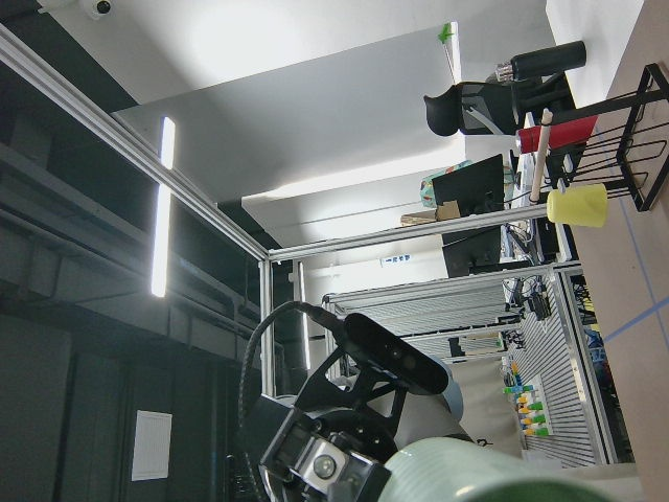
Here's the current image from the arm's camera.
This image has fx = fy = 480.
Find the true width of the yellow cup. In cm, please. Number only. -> 6
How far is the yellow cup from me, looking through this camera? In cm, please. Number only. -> 81
